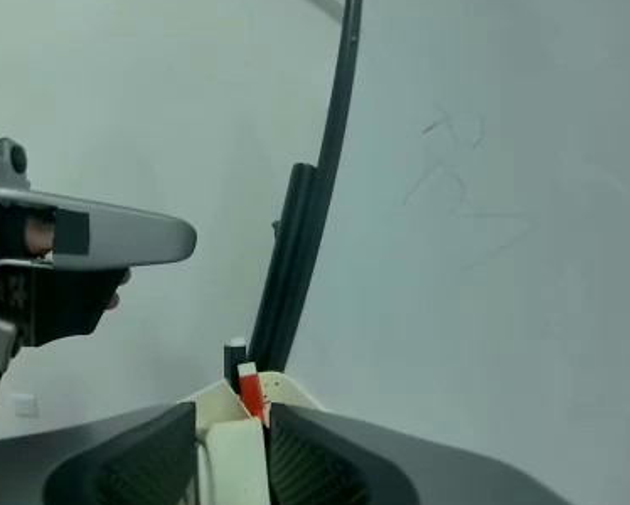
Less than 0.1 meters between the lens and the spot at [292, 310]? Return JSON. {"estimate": false}
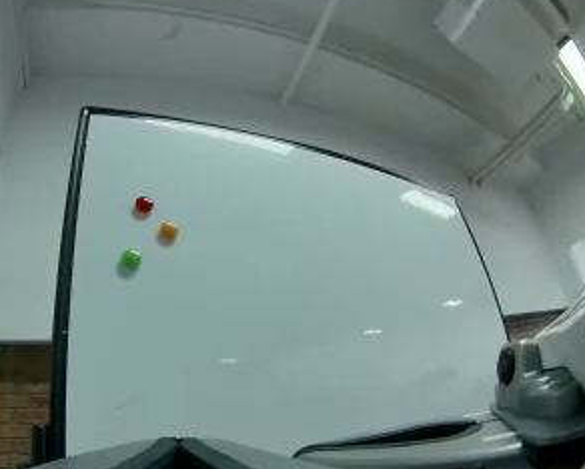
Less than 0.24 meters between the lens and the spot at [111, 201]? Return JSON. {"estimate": false}
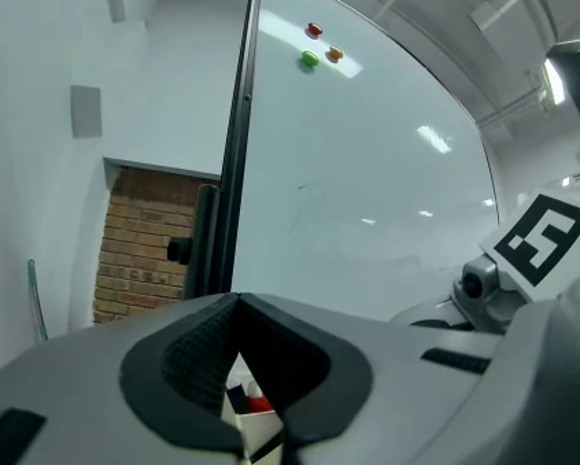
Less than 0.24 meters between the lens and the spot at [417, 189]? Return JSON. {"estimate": false}
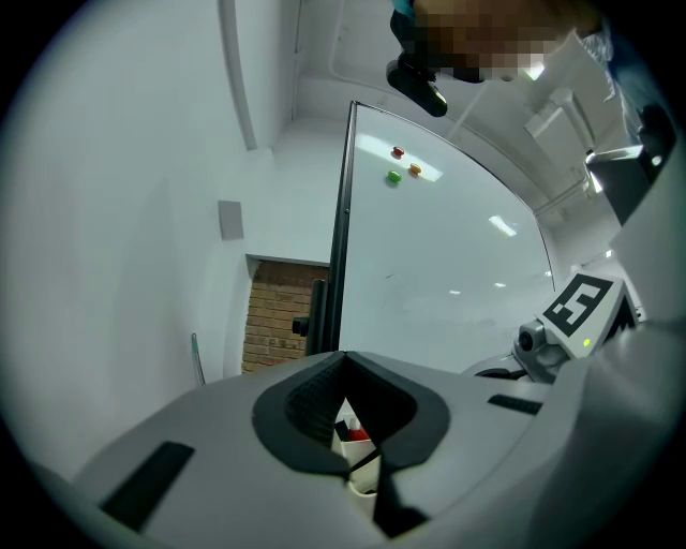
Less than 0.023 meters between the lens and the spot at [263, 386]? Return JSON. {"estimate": false}
